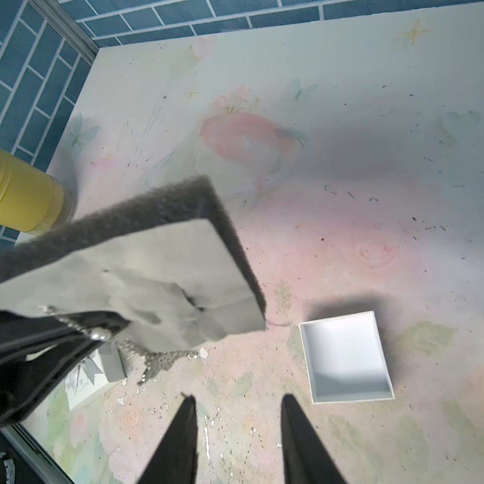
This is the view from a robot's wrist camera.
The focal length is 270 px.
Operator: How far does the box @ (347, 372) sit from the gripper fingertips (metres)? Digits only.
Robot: 0.229
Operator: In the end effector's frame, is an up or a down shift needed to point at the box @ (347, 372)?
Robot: down
